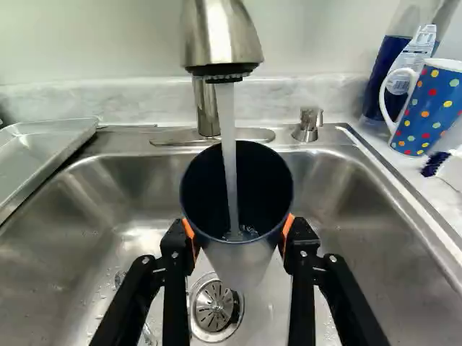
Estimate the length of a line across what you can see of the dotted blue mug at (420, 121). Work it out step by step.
Real span ≈ 12.9 cm
Edge pixels: (420, 73), (420, 156)
Span in pixels = 156 - 73 = 83 px
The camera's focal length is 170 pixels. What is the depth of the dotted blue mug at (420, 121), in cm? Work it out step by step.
Depth = focal length × real span / span in pixels = 170 × 12.9 / 83 = 26.4 cm
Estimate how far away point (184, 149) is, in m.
0.316
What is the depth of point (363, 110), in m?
0.351
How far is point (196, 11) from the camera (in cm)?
9.4
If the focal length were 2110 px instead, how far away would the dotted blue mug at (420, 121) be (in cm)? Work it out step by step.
Depth = focal length × real span / span in pixels = 2110 × 12.9 / 83 = 327.9 cm
